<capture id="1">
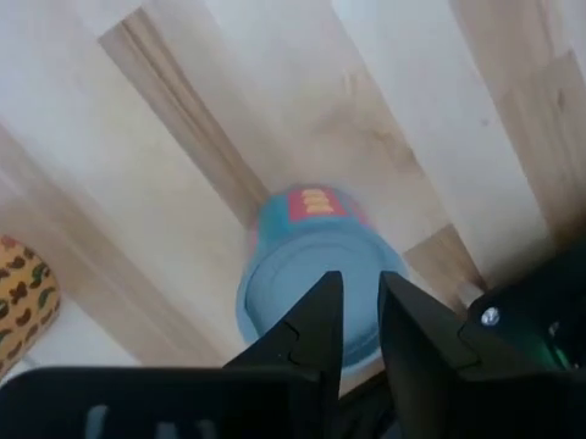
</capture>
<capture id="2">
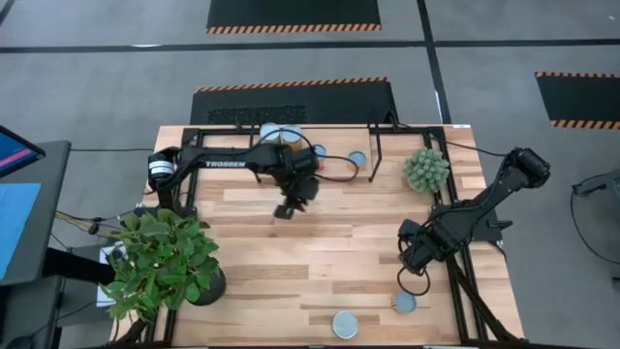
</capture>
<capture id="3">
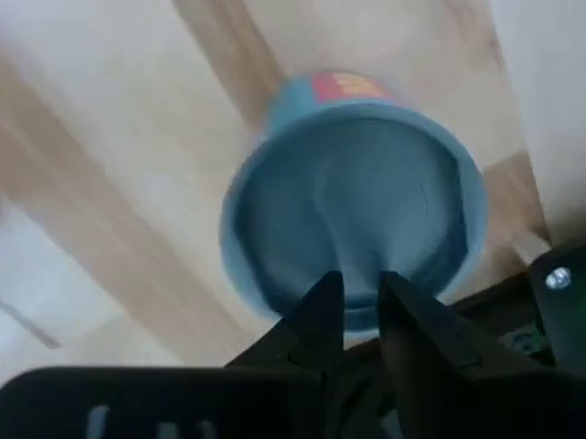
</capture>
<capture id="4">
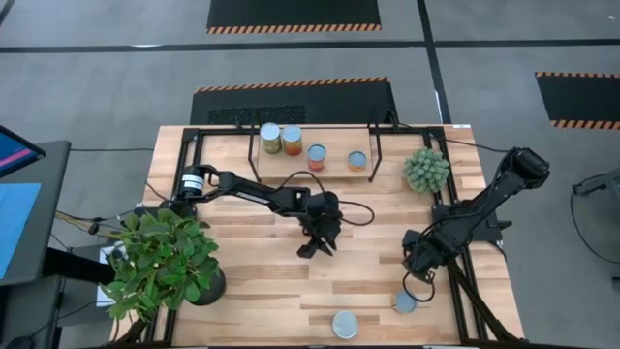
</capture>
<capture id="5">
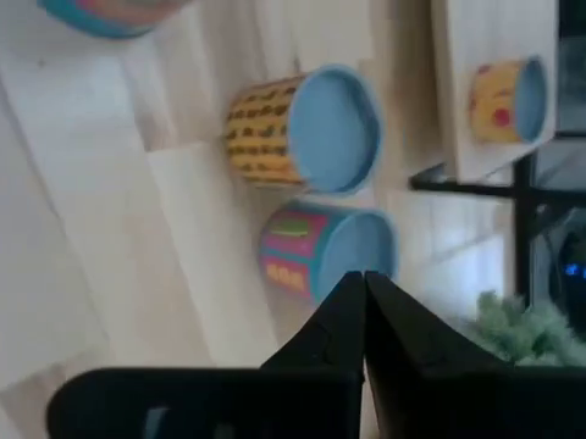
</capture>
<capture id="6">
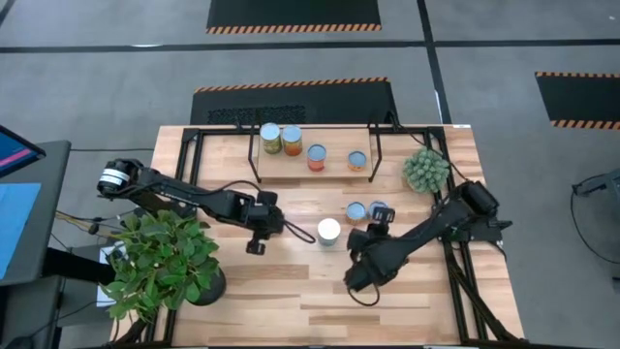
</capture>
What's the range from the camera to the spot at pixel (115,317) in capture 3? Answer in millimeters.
176 mm.
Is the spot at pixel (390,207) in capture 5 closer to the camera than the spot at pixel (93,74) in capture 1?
No.
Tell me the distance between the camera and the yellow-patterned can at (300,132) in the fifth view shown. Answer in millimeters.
191 mm.
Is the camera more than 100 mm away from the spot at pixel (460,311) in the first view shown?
Yes.
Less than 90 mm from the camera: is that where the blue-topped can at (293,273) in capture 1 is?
No.
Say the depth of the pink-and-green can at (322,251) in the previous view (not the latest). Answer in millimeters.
210 mm.
